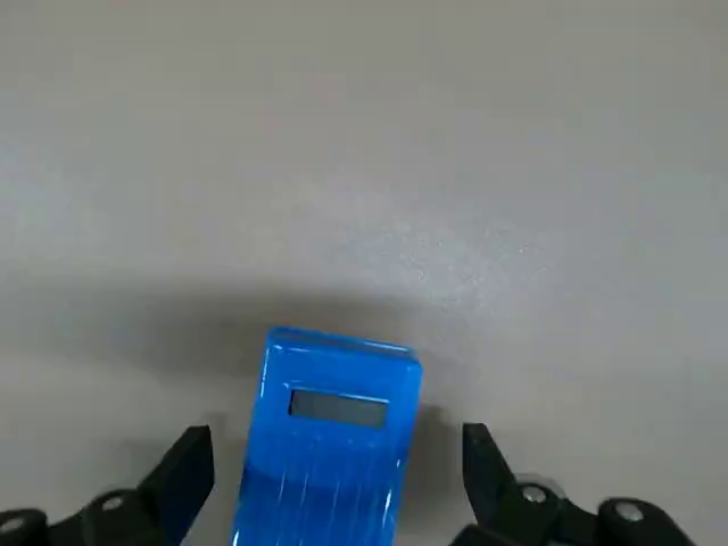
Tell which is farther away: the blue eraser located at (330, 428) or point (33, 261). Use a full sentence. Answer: In this photo, of the blue eraser located at (330, 428) and point (33, 261), the more distant one is point (33, 261).
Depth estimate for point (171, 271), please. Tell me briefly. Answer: Measured from the camera, point (171, 271) is 6.7in away.
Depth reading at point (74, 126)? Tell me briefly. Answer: Point (74, 126) sits 6.7in from the camera.
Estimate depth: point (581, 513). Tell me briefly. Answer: The distance between the lens and point (581, 513) is 3.9in.
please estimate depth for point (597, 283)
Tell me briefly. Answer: The camera depth at point (597, 283) is 7.0in.
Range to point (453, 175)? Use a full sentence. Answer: From where the picture was taken, point (453, 175) is about 7.0in away.
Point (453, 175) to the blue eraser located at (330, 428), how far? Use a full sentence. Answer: Taking depth into account, point (453, 175) and the blue eraser located at (330, 428) are 4.2in apart.
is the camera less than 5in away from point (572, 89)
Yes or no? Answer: no
